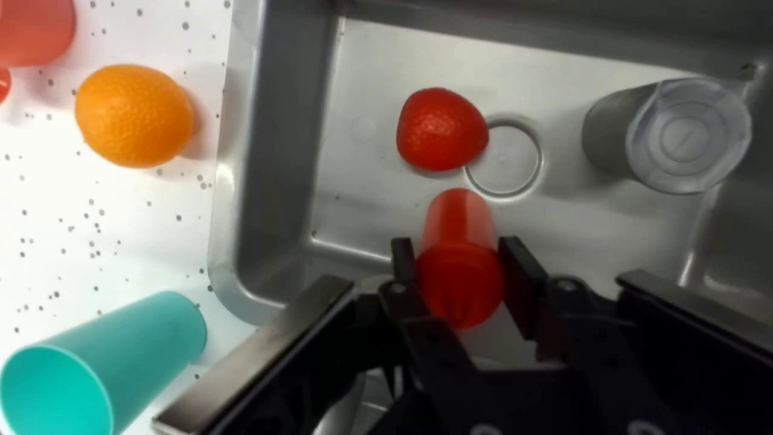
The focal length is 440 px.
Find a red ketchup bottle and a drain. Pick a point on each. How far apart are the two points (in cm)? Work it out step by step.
Red ketchup bottle: pixel (457, 263), depth ≈ 14.9 cm
Drain: pixel (503, 171), depth ≈ 24.5 cm
Difference in the image plane ≈ 5.8 cm
Depth difference = 24.5 − 14.9 = 9.6 cm
Straight-line distance = √(difference in the image plane² + depth difference²) = √(5.8² + 9.6²) = 11.2 cm
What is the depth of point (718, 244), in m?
0.21
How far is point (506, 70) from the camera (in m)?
0.24
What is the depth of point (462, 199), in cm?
19.6
